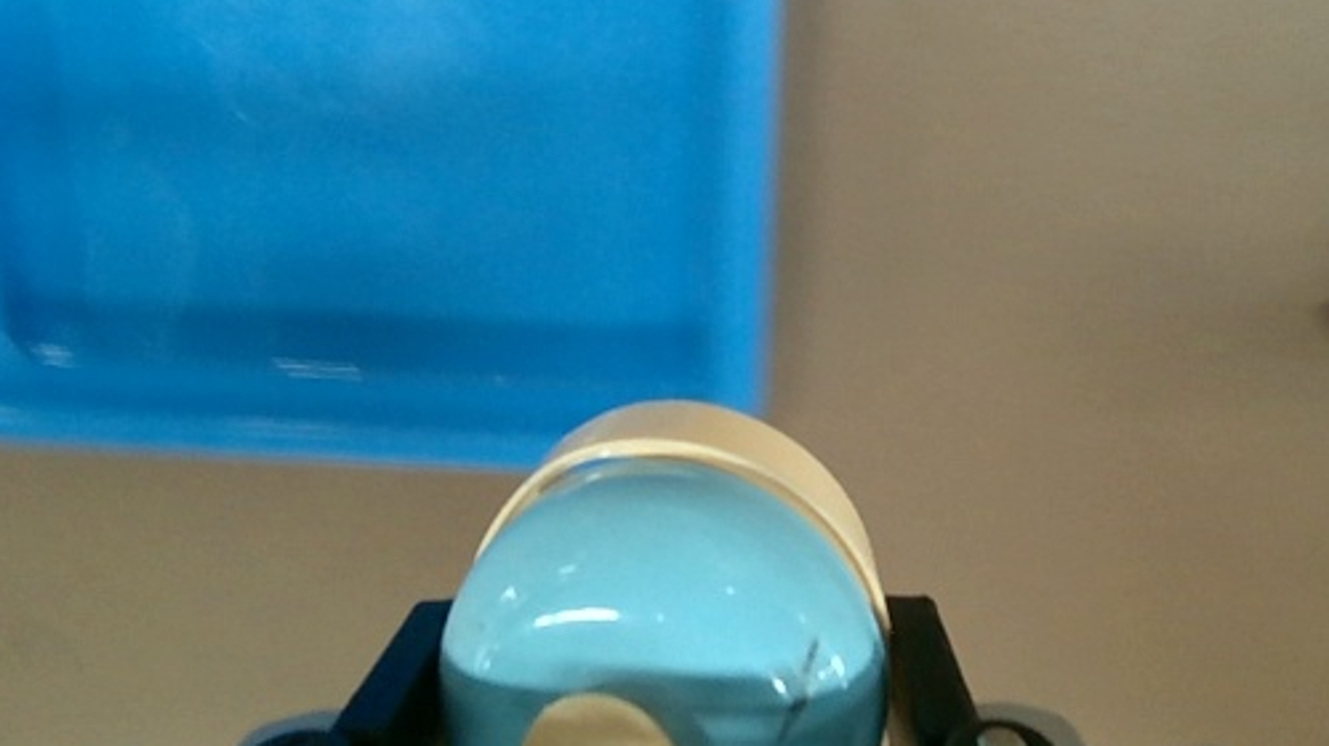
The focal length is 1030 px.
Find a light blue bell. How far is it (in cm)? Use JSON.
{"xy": [661, 688], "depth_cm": 11.6}
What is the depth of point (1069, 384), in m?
0.408
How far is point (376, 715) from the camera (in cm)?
12.2
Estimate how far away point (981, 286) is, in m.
0.398
